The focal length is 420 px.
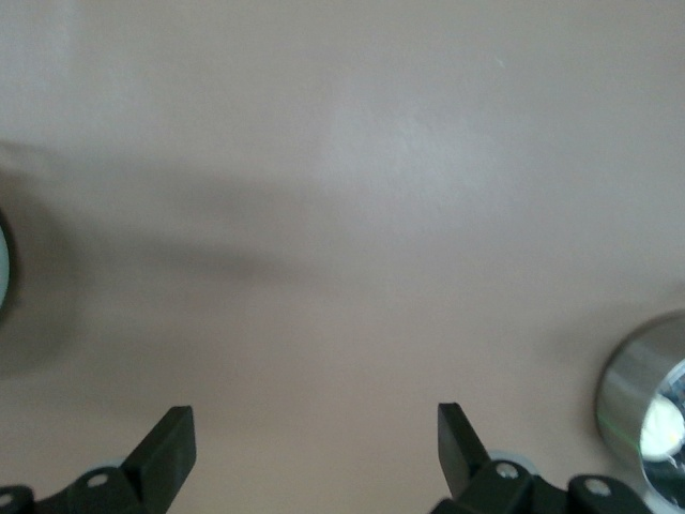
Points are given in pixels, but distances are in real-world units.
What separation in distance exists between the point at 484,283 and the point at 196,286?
344 millimetres

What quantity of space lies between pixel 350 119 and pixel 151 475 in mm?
404

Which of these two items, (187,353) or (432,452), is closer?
(187,353)

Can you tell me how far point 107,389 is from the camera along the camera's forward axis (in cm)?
51.0

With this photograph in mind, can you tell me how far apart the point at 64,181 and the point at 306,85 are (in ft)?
0.947

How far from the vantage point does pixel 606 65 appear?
0.451 metres

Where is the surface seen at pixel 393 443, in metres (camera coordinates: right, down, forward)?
(0.063, 0.244, 0.543)

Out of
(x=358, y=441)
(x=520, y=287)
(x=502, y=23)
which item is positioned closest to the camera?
(x=502, y=23)

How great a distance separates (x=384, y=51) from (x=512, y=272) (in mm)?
292

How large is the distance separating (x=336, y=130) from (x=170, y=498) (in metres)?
0.394

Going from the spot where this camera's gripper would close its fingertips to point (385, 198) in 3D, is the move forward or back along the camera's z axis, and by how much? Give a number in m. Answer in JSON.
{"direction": "forward", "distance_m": 0.310}

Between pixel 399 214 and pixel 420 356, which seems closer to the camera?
pixel 399 214

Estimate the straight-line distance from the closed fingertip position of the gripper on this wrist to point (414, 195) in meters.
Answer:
0.349

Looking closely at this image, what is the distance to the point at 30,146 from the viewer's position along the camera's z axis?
0.446m

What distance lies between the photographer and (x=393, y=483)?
0.556 m

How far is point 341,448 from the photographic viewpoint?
54.1 centimetres

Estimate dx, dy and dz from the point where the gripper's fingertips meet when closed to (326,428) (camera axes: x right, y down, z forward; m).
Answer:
(-0.013, 0.160, 0.370)

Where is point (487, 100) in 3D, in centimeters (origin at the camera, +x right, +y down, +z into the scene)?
(15.7, -17.5, 45.4)

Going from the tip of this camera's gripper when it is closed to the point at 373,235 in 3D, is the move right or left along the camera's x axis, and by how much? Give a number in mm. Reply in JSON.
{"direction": "right", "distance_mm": 43}

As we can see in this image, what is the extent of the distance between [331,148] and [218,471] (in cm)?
43.8

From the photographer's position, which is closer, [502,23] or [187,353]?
[502,23]

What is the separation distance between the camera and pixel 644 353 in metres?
0.489

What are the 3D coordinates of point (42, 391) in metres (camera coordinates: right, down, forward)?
(-0.374, 0.164, 0.507)

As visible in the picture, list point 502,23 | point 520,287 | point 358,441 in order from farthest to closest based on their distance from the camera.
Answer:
point 358,441 > point 520,287 > point 502,23

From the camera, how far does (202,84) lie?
17.32 inches

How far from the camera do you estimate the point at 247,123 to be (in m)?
0.450

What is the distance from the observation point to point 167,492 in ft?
0.414
